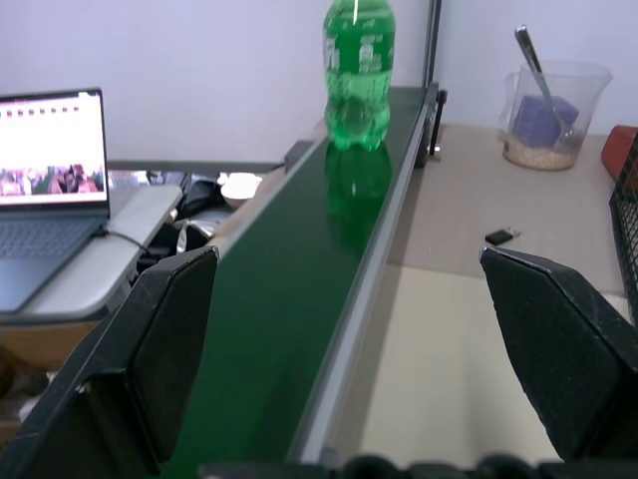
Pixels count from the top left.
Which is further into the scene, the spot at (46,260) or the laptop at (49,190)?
It would be the laptop at (49,190).
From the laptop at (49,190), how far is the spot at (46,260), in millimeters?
Close to 215 mm.
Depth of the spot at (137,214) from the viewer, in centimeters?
About 73.1 cm from the camera.
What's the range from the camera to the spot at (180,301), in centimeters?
Looks like 7.7 cm.
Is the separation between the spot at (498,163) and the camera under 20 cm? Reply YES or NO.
NO
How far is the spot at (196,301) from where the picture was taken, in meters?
0.087 m, roughly.
